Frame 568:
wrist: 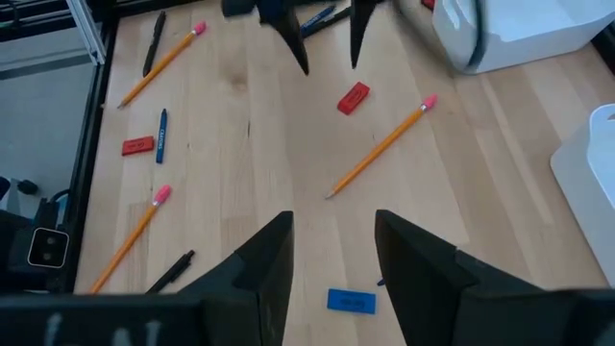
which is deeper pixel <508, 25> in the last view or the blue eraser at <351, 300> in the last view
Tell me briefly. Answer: pixel <508, 25> in the last view
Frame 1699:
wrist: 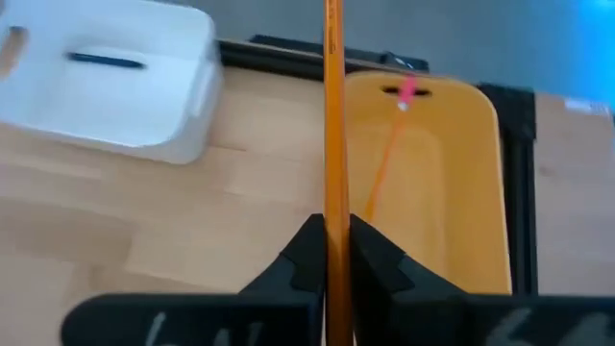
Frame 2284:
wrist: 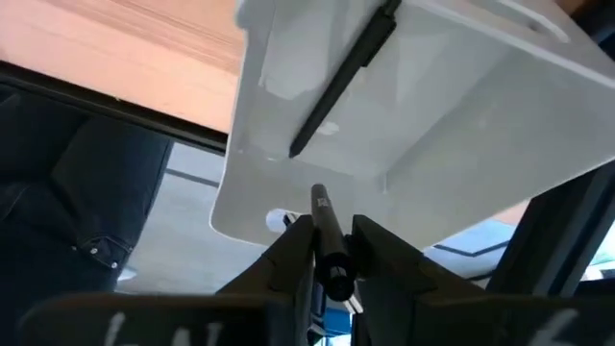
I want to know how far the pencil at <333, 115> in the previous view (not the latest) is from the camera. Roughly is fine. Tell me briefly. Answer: Somewhere near 99mm.
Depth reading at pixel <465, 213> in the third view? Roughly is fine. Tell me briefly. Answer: 170mm.
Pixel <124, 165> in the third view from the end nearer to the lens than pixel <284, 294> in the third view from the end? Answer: No.
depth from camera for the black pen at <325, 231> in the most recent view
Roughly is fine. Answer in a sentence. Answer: It's 97mm away.
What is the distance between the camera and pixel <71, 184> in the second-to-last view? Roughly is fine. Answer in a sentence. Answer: I'd estimate 325mm.
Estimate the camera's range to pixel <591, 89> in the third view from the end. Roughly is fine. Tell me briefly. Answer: Looks like 394mm.
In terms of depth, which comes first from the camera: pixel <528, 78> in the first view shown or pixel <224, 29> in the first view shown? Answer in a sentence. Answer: Pixel <528, 78> in the first view shown is in front.
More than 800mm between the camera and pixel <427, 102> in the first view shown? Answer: No.
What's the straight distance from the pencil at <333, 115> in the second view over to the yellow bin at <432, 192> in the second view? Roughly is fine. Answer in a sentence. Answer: It's about 256mm.
